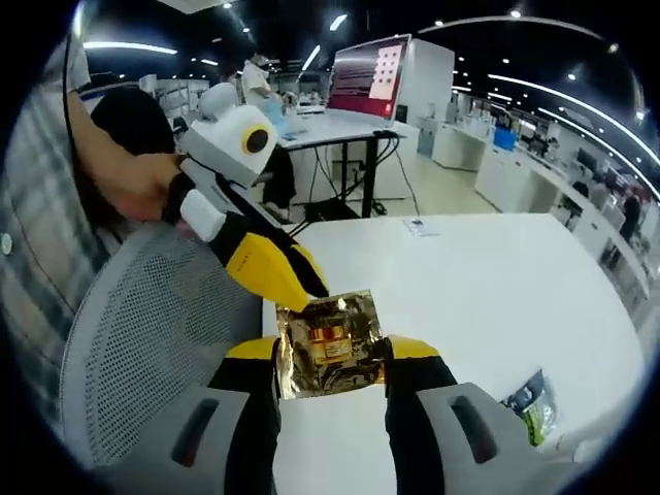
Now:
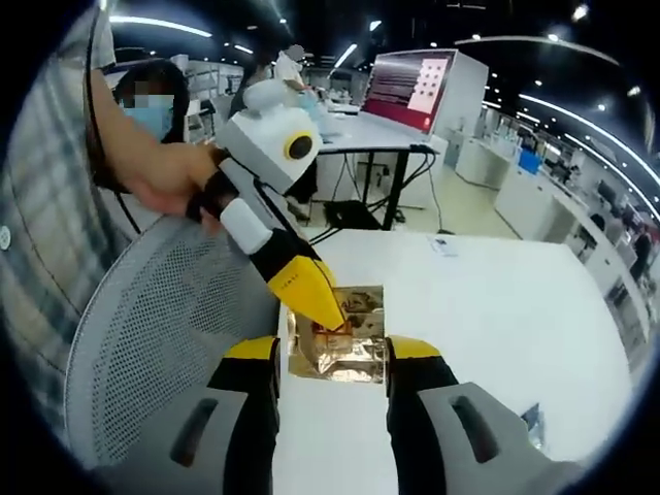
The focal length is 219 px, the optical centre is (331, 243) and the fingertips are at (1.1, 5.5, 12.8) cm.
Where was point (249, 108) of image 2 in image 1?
[205, 113]
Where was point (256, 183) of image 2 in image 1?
[220, 180]
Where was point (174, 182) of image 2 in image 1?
[144, 186]
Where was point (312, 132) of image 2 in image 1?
[267, 125]
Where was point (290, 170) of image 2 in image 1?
[250, 164]
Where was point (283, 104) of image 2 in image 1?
[235, 104]
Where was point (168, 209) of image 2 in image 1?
[146, 215]
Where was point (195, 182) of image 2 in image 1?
[160, 182]
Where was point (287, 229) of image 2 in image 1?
[246, 214]
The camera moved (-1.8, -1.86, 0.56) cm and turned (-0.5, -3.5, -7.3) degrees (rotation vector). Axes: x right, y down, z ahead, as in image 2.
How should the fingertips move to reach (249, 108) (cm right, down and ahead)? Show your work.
Match in image 1: (205, 113)
Lens distortion: too large to triangulate
Depth by eye ≈ 13.4 cm
Right of the camera ≈ -6.3 cm
Down from the camera ≈ -10.2 cm
Offset = (right, down, depth) - fingertips = (-6.3, -10.2, 13.4) - (1.1, 5.5, 12.8) = (-7.4, -15.7, 0.6) cm
Between the fingers? no
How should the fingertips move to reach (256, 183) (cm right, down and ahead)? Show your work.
Match in image 1: (220, 180)
Lens distortion: too large to triangulate
Depth by eye ≈ 15.6 cm
Right of the camera ≈ -5.8 cm
Down from the camera ≈ -4.6 cm
Offset = (right, down, depth) - fingertips = (-5.8, -4.6, 15.6) - (1.1, 5.5, 12.8) = (-6.9, -10.1, 2.8) cm
Between the fingers? no
